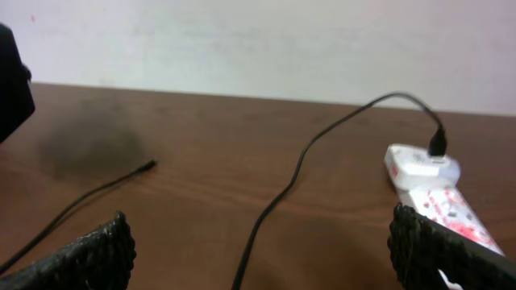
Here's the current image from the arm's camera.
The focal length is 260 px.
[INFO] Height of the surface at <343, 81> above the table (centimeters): 5.1
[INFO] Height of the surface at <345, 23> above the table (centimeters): 16.8
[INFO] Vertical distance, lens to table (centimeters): 24.3
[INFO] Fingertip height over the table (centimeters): 16.3
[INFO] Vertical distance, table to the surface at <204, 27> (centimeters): 15.6
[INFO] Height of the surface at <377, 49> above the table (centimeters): 12.1
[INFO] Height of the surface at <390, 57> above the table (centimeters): 10.6
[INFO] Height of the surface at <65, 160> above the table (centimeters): 0.0
